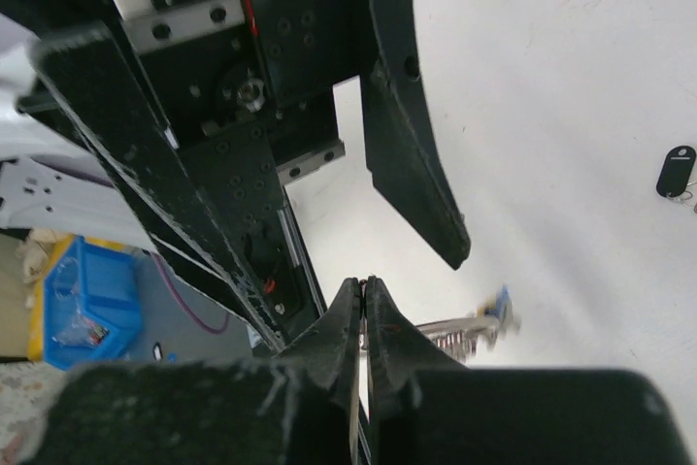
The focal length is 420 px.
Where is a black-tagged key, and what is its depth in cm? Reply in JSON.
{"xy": [678, 168], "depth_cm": 36.0}
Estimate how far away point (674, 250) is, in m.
0.347
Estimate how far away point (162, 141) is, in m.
0.136
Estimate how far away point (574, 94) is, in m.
0.437
